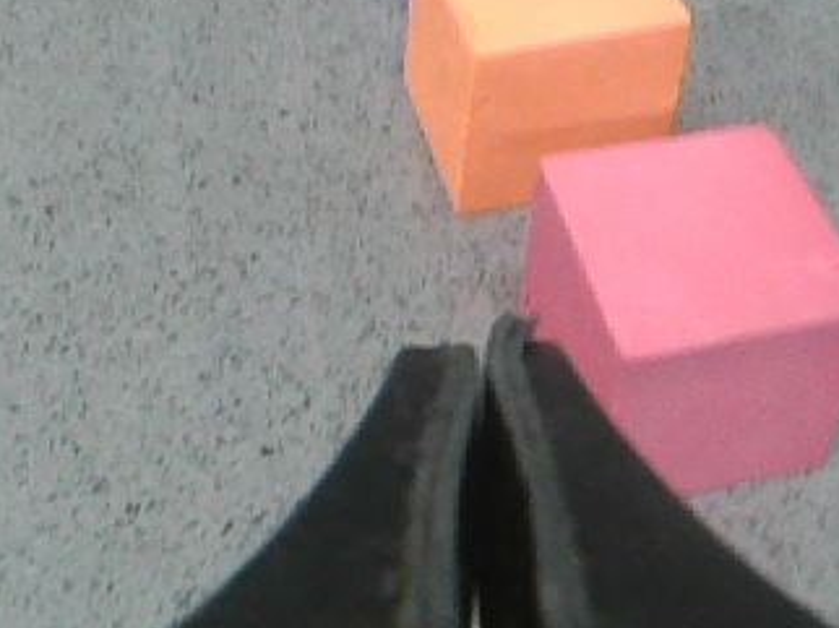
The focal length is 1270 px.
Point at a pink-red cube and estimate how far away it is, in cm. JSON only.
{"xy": [696, 298], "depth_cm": 26.3}
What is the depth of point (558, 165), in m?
0.290
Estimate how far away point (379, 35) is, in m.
0.415
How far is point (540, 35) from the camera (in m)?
0.324
